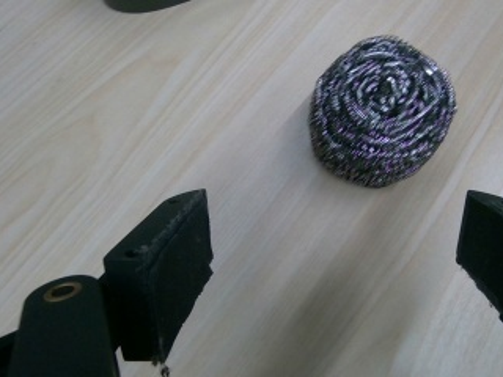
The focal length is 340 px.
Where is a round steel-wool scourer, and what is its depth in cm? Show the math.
Position in the image: (382, 110)
Endpoints: (326, 165), (432, 60)
Size in the image = √((432 − 326)² + (165 − 60)²) = 149 px
True size ≈ 6.0 cm
Depth = focal length × true size / size in the image = 340 × 6.0 / 149 = 13.7 cm
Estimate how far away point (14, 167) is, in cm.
17.3
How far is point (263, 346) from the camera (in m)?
0.142
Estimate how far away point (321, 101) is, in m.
0.139
